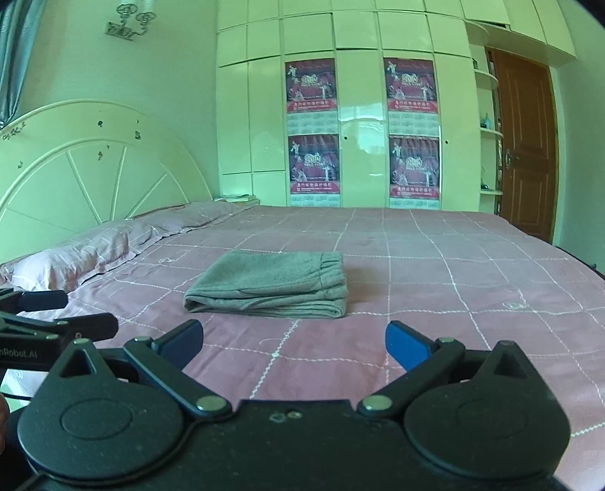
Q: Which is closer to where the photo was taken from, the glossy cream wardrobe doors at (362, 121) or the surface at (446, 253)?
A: Closer: the surface at (446, 253)
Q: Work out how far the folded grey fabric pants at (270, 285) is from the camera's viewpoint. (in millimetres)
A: It's about 526 mm away.
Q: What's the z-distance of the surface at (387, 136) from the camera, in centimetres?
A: Somewhere near 182.6 cm.
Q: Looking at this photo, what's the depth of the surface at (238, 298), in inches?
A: It's roughly 20.1 in from the lens.
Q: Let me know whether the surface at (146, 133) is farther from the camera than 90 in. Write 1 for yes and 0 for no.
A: 0
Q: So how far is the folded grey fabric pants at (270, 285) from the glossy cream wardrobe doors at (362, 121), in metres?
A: It's about 1.739 m.
